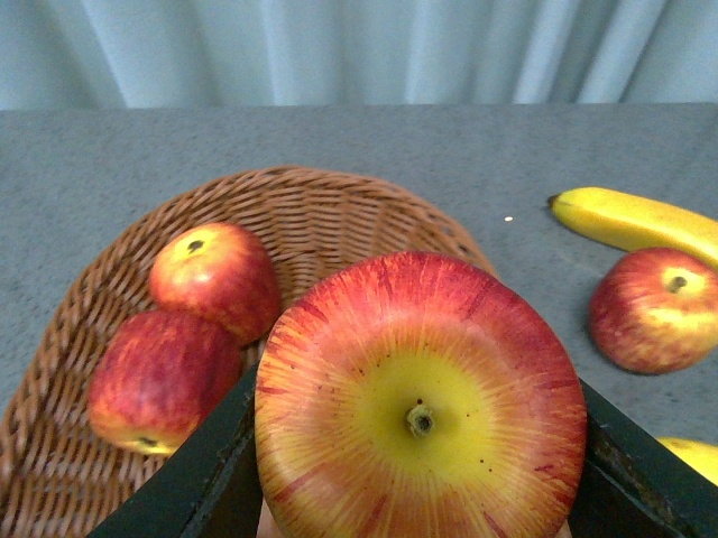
estimated depth of the apple basket at pixel 338,194:
30 cm.
estimated depth of the red apple at pixel 421,382:
7 cm.
estimated depth of the spot at pixel 381,519:
7 cm.
estimated depth of the spot at pixel 356,165:
41 cm.
estimated depth of the spot at pixel 435,16:
41 cm.
estimated depth of the spot at pixel 439,489:
7 cm.
camera range to the spot at pixel 611,430:
7 cm.
